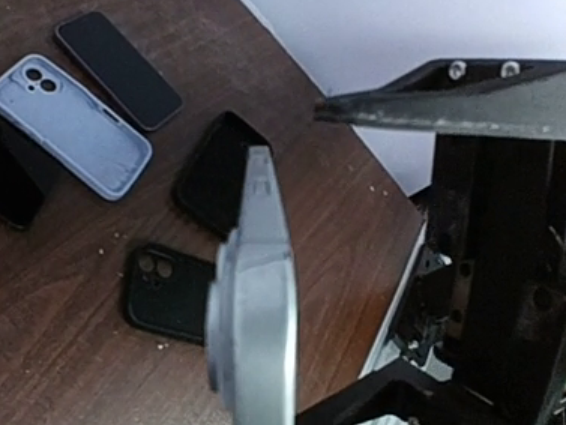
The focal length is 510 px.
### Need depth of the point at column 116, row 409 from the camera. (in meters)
around 0.337 m

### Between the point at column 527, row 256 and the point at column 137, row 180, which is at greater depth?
the point at column 137, row 180

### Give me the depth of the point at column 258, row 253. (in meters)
around 0.062 m

